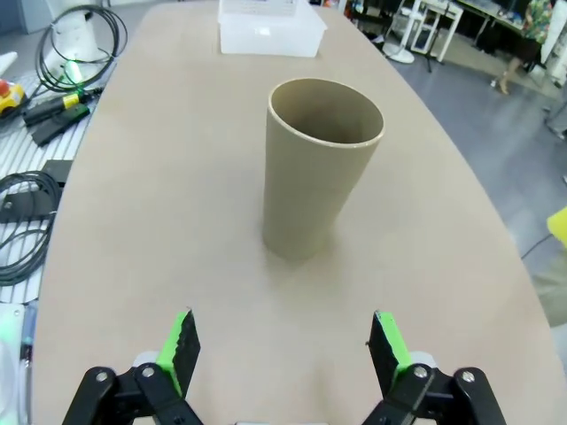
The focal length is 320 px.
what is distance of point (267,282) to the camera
30.5 cm
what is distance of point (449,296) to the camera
31.9 cm
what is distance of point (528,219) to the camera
172.3 cm
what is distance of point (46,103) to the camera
59.6 cm
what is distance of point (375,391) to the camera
25.3 cm
